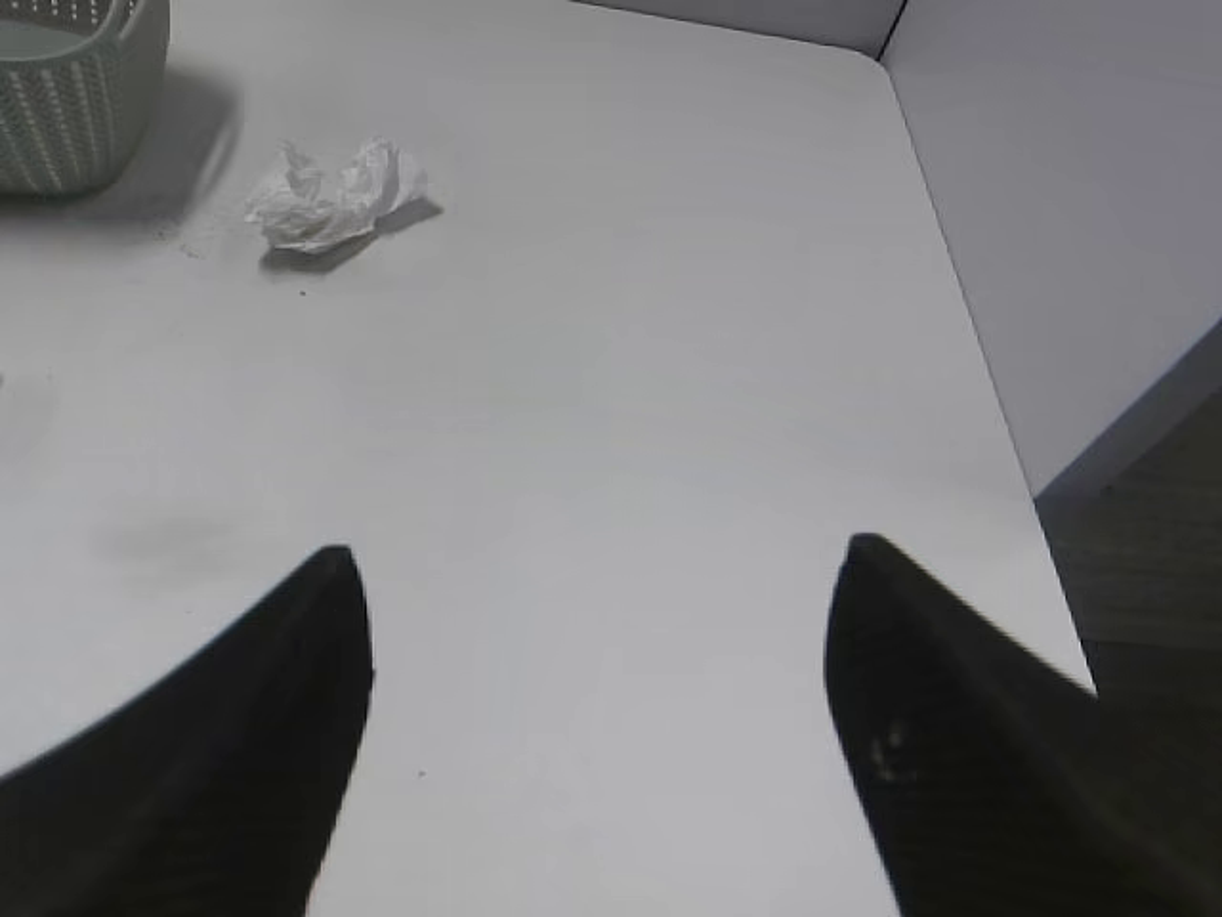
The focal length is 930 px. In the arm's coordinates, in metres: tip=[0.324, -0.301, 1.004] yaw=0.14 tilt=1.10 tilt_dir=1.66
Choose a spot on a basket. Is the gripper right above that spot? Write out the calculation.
Basket: pixel (67, 98)
Spot straight below the gripper: below the image
Offset right in the image ~ -0.216 m
Offset up in the image ~ 0.320 m
Image right, in the arm's axes = (cos(yaw), sin(yaw)) = (cos(0.14), sin(0.14)) = (0.990, 0.140)
Image up, in the arm's axes = (-sin(yaw), cos(yaw)) = (-0.140, 0.990)
Move = offset right * image right + offset up * image up = -0.216 * (0.990, 0.140) + 0.320 * (-0.140, 0.990) = (-0.259, 0.287) m
Target = tip + move = (0.324, -0.301) + (-0.259, 0.287) = (0.065, -0.014) m
Length of the move = sqrt((-0.259)**2 + 0.287**2) = 0.387 m
Lined up (within 0.02 m)? 0.387 >= 0.02, so no
